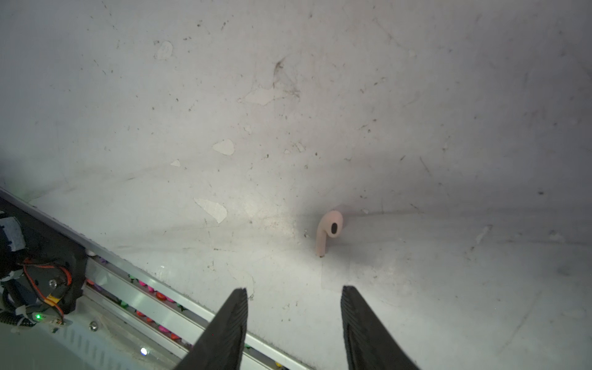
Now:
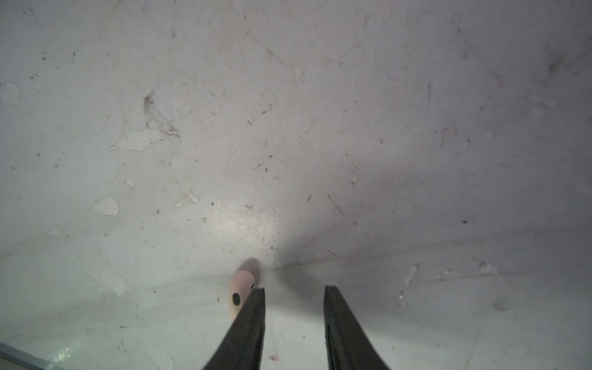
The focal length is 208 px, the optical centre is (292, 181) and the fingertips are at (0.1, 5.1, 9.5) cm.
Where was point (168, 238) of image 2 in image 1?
[271, 179]
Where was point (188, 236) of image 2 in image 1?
[289, 179]
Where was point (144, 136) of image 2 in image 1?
[268, 93]
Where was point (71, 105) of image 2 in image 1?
[213, 63]
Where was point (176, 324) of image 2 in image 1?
[263, 252]
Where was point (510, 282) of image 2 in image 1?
[576, 252]
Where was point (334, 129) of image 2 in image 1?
[435, 103]
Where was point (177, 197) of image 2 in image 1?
[286, 145]
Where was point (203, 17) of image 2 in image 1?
[339, 4]
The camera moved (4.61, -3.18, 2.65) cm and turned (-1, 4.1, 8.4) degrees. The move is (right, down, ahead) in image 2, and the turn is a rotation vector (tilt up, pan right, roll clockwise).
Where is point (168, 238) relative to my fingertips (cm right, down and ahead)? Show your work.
Same point in image 1: (271, 179)
Lens distortion: small
Without the rotation = (271, 179) rotated by (1, -4.1, -8.4) degrees = (256, 180)
Disparity in x = 256 − 168 = 88 px
Pixels from centre = 256 − 292 = -36 px
Depth = (focal length × move right − pixels from centre × move ahead) / disparity = (208 × 4.61 − (-36) × 2.65) / 88 = (958.88 − (-95.4)) / 88 = 1054.28 / 88 = 12.0 cm
Right of the camera ≈ -7.2 cm
Down from the camera ≈ 3.1 cm
From the fingertips = (right, down, depth) − fingertips = (-7.2, 3.1, 12.0) − (0.1, 5.1, 9.5) = (-7.3, -2.0, 2.5) cm
Would the fingertips close on that exact spot? no
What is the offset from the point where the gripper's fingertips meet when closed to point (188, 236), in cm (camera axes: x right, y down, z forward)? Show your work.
Same point in image 1: (289, 179)
Lens distortion: small
Without the rotation = (289, 179) rotated by (1, -4.1, -8.4) degrees = (274, 177)
Disparity in x = 274 − 188 = 86 px
Pixels from centre = 274 − 292 = -18 px
Depth = (focal length × move right − pixels from centre × move ahead) / disparity = (208 × 4.61 − (-18) × 2.65) / 86 = (958.88 − (-47.7)) / 86 = 1006.58 / 86 = 11.7 cm
Right of the camera ≈ -5.9 cm
Down from the camera ≈ 2.9 cm
From the fingertips = (right, down, depth) − fingertips = (-5.9, 2.9, 11.7) − (0.1, 5.1, 9.5) = (-6.0, -2.2, 2.2) cm
Would the fingertips close on that exact spot? no
